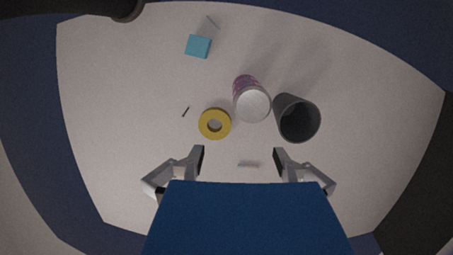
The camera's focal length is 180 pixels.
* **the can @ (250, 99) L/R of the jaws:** Right.
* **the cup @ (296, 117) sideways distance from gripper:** Right by 128 mm.
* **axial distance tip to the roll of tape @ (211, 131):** 208 mm.
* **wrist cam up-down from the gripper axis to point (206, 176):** Down by 213 mm.
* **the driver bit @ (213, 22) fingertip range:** 266 mm.
